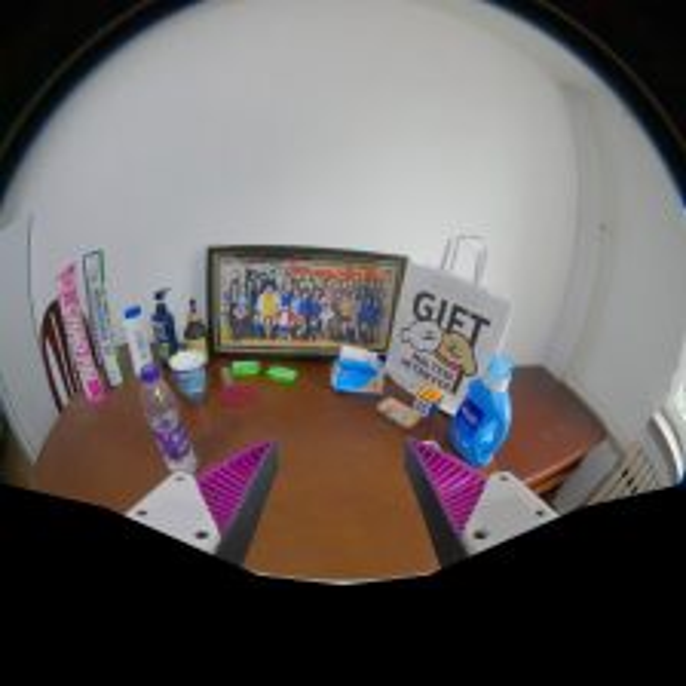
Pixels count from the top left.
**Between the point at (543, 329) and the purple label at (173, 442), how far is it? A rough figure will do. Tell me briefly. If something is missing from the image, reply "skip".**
Looks like 153 centimetres.

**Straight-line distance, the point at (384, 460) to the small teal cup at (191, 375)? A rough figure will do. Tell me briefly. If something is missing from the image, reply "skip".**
That's roughly 47 centimetres.

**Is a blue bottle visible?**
Yes.

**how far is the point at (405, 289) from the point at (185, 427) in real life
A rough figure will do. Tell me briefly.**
It's about 65 centimetres.

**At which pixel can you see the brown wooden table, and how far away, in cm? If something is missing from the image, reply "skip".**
(323, 460), 50 centimetres

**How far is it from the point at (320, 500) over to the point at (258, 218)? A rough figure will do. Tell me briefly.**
Around 75 centimetres.

